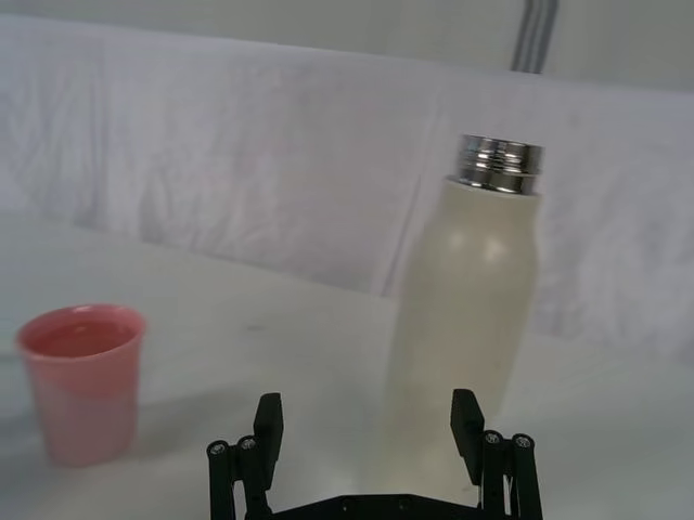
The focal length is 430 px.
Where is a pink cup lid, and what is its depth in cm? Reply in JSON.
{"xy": [82, 381], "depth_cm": 23.8}
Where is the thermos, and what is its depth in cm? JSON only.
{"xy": [466, 326], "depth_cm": 20.3}
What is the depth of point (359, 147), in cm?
59.4
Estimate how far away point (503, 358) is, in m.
0.207
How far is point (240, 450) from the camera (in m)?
0.149
